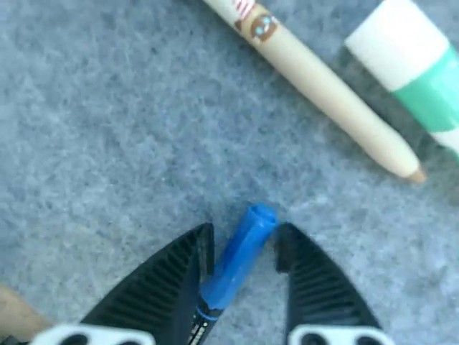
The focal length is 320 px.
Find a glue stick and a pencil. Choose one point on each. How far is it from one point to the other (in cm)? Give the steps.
Glue stick: pixel (423, 86), depth ≈ 9.1 cm
Pencil: pixel (323, 82), depth ≈ 10.0 cm
Offset across the image ≈ 2.6 cm
Depth offset = 10.0 − 9.1 = 0.9 cm
Total distance = √(offset across the image² + depth offset²) = √(2.6² + 0.9²) = 2.8 cm
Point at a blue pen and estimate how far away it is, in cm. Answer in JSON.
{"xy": [237, 262], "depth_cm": 11.4}
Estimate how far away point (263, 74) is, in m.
0.109
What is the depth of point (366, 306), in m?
0.085
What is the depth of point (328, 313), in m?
0.084
